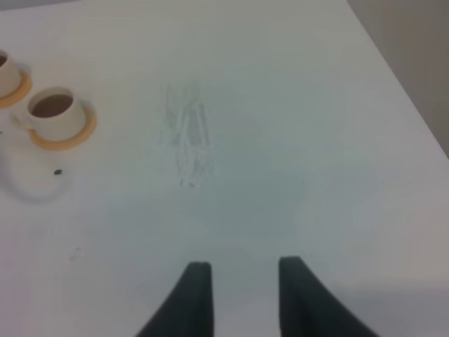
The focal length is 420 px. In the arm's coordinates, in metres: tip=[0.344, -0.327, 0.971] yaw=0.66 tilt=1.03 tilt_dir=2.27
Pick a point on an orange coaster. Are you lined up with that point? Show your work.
Orange coaster: pixel (49, 145)
Going straight down, the gripper lands: below the picture
Gap right in the picture ≈ -0.213 m
Gap up in the picture ≈ 0.257 m
Picture right, in the arm's axes = (cos(yaw), sin(yaw)) = (cos(0.66), sin(0.66)) = (0.790, 0.613)
Picture up, in the arm's axes = (-sin(yaw), cos(yaw)) = (-0.613, 0.790)
Move = gap right × picture right + gap up × picture up = -0.213 × (0.790, 0.613) + 0.257 × (-0.613, 0.790) = (-0.326, 0.072) m
New position = tip + move = (0.344, -0.327) + (-0.326, 0.072) = (0.018, -0.255) m
Distance to move = √((-0.326)² + 0.072²) = 0.334 m
Lined up (within 0.02 m)? 0.334 ≥ 0.02, so no
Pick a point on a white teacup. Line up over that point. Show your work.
White teacup: pixel (55, 115)
Going straight down, the gripper lands: below the picture
Gap right in the picture ≈ -0.210 m
Gap up in the picture ≈ 0.289 m
Picture right, in the arm's axes = (cos(yaw), sin(yaw)) = (cos(0.66), sin(0.66)) = (0.790, 0.613)
Picture up, in the arm's axes = (-sin(yaw), cos(yaw)) = (-0.613, 0.790)
Move = gap right × picture right + gap up × picture up = -0.210 × (0.790, 0.613) + 0.289 × (-0.613, 0.790) = (-0.343, 0.100) m
New position = tip + move = (0.344, -0.327) + (-0.343, 0.100) = (0.001, -0.227) m
Distance to move = √((-0.343)² + 0.100²) = 0.357 m
Already lined up (within 0.02 m)? 0.357 ≥ 0.02, so no
